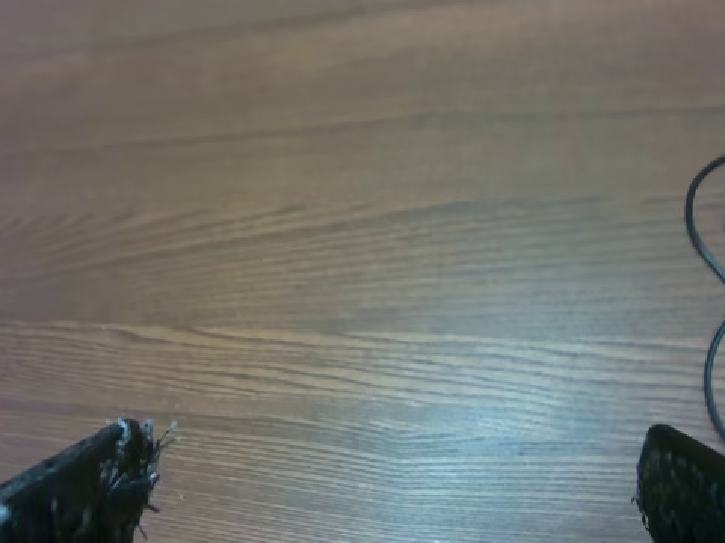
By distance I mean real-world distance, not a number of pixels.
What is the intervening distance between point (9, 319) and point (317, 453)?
1.162 feet

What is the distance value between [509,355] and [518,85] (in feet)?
0.846

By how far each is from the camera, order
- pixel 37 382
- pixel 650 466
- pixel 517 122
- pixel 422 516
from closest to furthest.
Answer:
1. pixel 650 466
2. pixel 422 516
3. pixel 517 122
4. pixel 37 382

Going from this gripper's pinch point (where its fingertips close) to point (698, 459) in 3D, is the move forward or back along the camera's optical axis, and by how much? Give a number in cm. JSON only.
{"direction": "back", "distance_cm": 2.1}

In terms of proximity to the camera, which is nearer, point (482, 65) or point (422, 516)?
point (422, 516)

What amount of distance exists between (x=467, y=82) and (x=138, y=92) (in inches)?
15.40

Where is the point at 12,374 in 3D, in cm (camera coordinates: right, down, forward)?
(-32.1, 9.6, 47.8)

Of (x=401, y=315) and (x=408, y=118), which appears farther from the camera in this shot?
(x=408, y=118)

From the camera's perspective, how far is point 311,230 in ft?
1.466

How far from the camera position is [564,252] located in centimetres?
37.0

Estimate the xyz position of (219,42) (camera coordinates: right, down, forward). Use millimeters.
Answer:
(-169, -273, 597)

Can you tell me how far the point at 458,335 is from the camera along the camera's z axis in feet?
1.209

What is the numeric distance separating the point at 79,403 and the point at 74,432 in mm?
24

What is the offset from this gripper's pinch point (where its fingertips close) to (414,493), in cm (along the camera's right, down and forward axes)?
(2.8, 11.8, 23.9)

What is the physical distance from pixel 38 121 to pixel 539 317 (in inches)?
25.03

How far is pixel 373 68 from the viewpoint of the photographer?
50.7 cm

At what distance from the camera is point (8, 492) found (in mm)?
69

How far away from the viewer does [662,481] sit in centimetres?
8.3

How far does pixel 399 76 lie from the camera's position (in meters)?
0.493

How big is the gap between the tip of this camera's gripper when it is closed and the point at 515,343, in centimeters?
28.0

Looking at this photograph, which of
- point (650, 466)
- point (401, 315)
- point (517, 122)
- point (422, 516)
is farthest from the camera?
point (517, 122)

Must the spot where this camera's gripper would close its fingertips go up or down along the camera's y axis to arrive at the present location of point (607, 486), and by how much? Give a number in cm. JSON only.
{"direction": "down", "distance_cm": 10.3}

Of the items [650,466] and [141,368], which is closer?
[650,466]

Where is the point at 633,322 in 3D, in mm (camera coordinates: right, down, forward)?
(194, 36, 334)

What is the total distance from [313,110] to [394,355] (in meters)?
0.274

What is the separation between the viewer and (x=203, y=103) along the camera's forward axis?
22.04 inches

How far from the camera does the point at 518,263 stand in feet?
1.238
